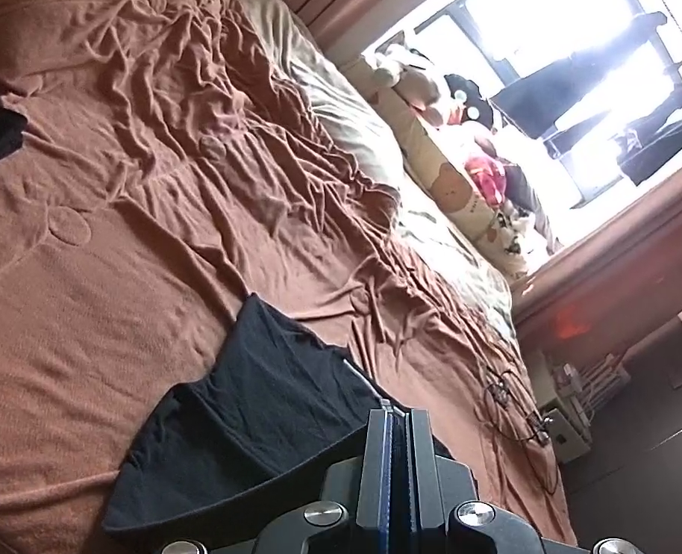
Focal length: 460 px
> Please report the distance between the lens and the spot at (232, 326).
21.0 inches
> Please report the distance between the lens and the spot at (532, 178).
80.5 inches
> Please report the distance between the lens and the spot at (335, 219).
36.7 inches
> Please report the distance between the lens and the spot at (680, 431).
60.5 inches
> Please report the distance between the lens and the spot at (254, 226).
29.1 inches
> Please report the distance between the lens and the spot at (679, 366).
69.1 inches
